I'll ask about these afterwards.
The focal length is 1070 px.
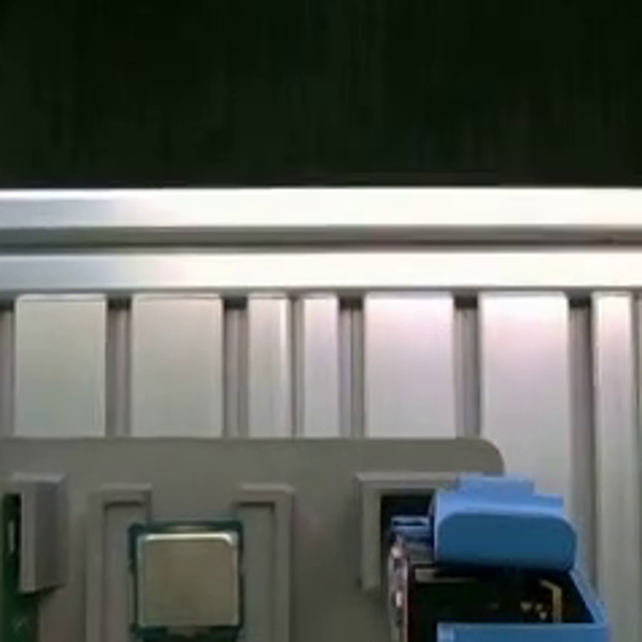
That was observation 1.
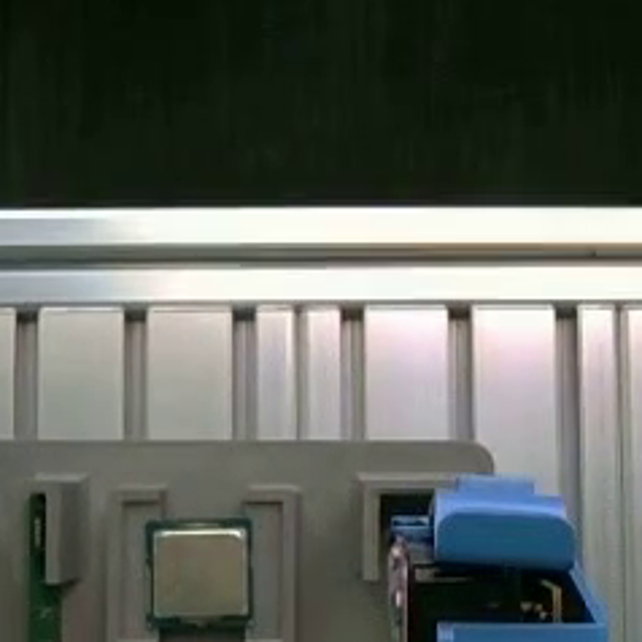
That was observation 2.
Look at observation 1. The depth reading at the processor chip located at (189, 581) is 34 cm.
